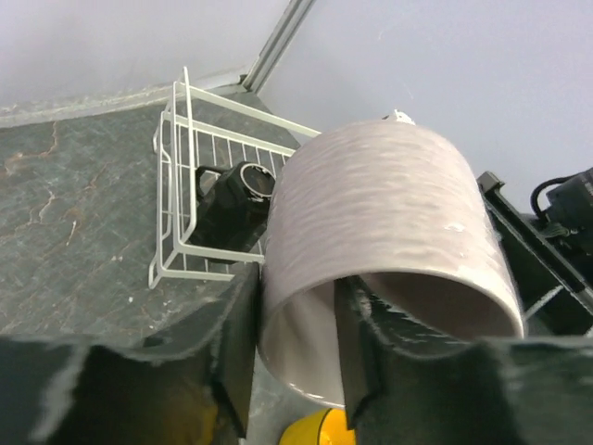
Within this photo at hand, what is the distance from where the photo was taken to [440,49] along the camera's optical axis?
0.623 meters

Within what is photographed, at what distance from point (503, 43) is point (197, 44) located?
1.634ft

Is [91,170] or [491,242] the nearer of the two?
[491,242]

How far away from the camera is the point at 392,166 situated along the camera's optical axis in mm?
128

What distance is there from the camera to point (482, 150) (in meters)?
0.649

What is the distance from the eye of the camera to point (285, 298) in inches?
4.37

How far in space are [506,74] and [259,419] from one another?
0.629m

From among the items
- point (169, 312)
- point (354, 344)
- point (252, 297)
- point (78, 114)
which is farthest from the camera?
point (78, 114)

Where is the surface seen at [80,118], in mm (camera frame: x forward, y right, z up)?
(499, -310, 145)

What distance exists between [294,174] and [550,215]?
0.665 ft

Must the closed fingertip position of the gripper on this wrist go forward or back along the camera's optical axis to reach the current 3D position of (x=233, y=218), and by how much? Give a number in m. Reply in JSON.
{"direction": "forward", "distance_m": 0.239}

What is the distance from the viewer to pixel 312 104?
0.787m

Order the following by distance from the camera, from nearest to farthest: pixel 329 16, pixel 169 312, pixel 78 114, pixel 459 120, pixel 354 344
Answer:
pixel 354 344
pixel 169 312
pixel 78 114
pixel 459 120
pixel 329 16

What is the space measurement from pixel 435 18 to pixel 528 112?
0.223m

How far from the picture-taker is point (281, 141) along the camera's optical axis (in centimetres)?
75.0

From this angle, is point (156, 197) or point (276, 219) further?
point (156, 197)

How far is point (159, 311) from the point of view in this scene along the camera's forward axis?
0.412m

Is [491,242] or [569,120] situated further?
[569,120]

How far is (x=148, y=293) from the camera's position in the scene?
0.417 m

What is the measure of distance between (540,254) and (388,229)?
0.140m

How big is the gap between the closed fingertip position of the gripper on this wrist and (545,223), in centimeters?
20.8

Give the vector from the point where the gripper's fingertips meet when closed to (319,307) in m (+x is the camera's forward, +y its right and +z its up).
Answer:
(0.015, 0.010, -0.020)

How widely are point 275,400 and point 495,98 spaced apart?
22.93 inches

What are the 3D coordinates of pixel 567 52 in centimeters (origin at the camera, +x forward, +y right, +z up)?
(53.6, 39.8, 25.4)

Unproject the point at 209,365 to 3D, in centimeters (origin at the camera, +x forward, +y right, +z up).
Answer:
(6.6, -1.7, -2.6)

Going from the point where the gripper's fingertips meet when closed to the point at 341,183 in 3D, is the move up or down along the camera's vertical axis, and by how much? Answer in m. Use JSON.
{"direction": "up", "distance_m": 0.033}

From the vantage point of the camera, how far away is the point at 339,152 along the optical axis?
14.1 centimetres
